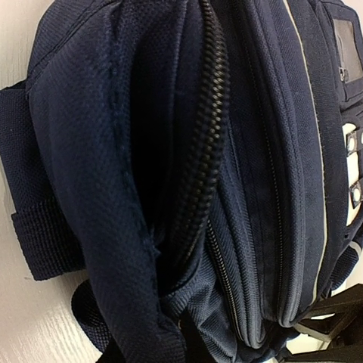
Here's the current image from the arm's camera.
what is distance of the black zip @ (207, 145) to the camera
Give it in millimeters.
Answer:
65 mm
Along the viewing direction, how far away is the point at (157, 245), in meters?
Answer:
0.071 m
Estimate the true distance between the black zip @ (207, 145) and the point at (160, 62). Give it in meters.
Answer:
0.026 m
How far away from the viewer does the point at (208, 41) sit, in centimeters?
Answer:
6.3 cm
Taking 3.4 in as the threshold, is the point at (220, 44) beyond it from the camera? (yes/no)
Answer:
no
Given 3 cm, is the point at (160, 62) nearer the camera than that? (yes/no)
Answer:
no
